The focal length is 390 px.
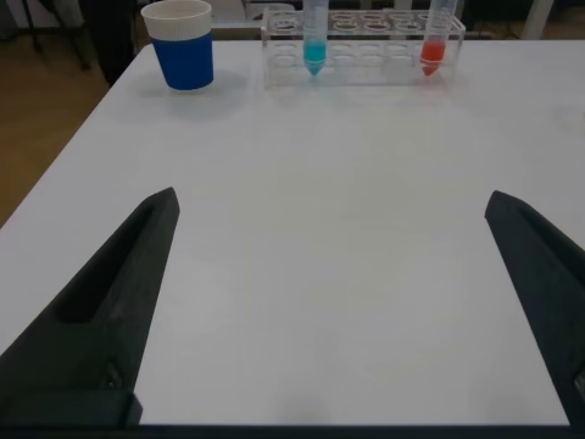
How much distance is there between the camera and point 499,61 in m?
0.55

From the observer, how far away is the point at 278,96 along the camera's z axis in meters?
0.48

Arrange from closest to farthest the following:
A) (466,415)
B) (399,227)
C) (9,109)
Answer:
(466,415) < (399,227) < (9,109)

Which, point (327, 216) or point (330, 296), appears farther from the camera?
point (327, 216)

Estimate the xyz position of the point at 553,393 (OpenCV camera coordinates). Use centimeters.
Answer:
(14.9, 9.9, 21.9)

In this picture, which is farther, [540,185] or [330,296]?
[540,185]

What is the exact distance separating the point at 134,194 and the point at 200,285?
0.12 m

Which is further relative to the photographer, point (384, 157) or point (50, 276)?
point (384, 157)

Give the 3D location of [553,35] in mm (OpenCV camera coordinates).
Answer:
(1814, -1272, 2658)

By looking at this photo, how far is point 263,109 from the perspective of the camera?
1.502 ft

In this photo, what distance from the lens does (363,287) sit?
0.27 meters

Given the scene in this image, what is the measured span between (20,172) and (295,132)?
161.4 cm

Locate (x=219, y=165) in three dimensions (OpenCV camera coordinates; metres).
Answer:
(-0.069, -0.052, 0.380)

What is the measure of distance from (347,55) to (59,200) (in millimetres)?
388

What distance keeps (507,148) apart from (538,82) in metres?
0.19

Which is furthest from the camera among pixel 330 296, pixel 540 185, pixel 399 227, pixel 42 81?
pixel 42 81

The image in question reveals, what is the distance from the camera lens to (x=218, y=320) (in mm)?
258

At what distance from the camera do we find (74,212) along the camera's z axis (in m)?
0.33

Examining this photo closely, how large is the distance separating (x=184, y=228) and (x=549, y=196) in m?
0.32

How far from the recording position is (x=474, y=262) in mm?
288

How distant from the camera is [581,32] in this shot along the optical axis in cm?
269.1

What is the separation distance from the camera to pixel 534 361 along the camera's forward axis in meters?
0.23

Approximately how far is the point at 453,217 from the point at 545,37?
3086 mm
